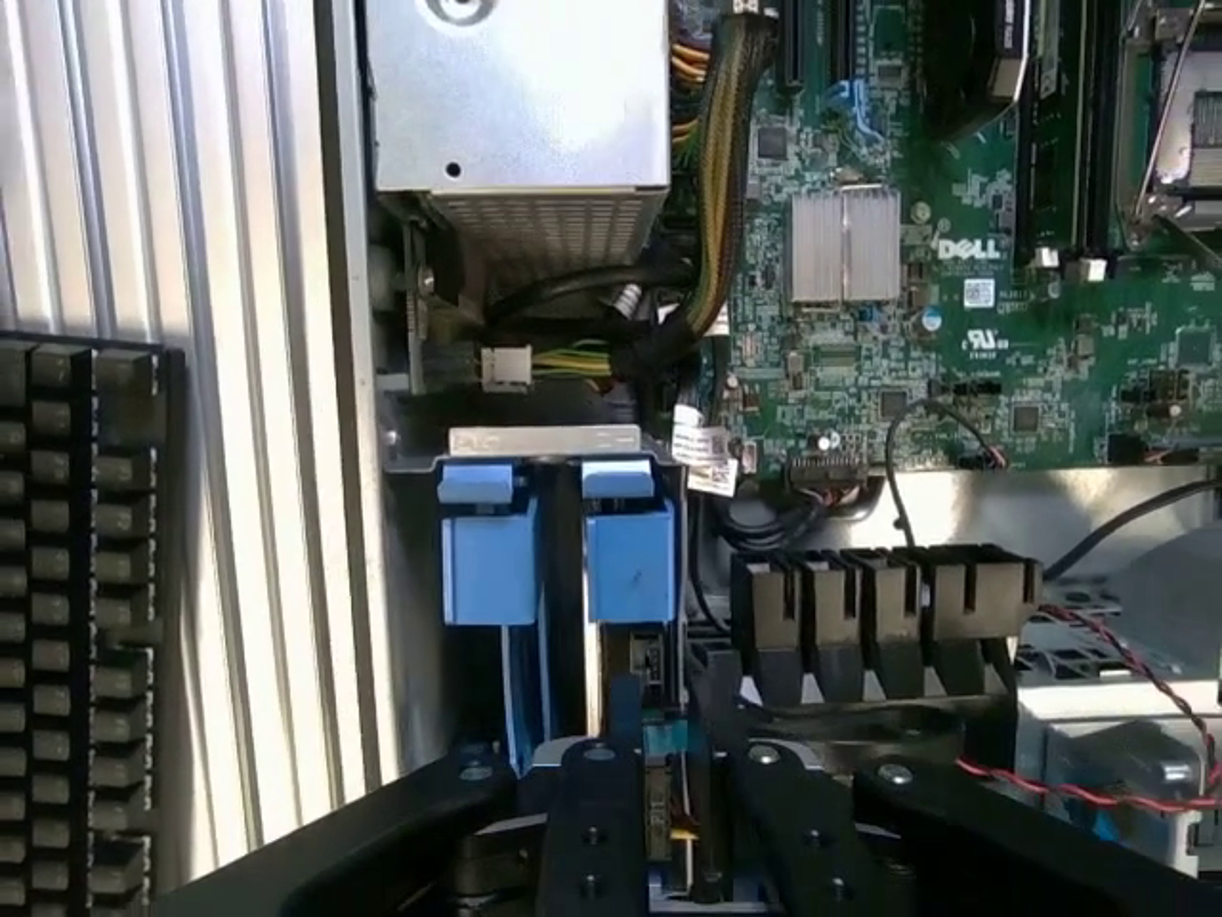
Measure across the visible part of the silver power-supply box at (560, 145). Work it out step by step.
Real size ≈ 6.2 cm
Edges: (375, 145), (669, 145)
Apparent size = 669 − 375 = 294 px
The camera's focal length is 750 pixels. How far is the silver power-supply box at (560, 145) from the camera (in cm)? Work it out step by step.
Depth = focal length × real size ÷ apparent size = 750 × 6.2 ÷ 294 = 15.8 cm
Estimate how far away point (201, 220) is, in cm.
32.0
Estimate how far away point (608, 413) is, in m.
0.255
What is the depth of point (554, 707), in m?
0.228
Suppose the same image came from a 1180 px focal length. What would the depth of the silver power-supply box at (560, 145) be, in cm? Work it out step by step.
Depth = focal length × real size ÷ apparent size = 1180 × 6.2 ÷ 294 = 24.9 cm
